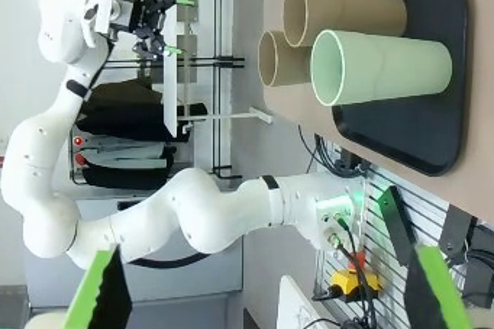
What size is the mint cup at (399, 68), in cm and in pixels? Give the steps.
Physical size: about 17.6 cm
Opposite edges: (310, 68), (451, 68)
Size in the image = 451 - 310 = 141 px
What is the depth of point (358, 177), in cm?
111.1
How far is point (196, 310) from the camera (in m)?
4.606
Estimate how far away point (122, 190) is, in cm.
422.1
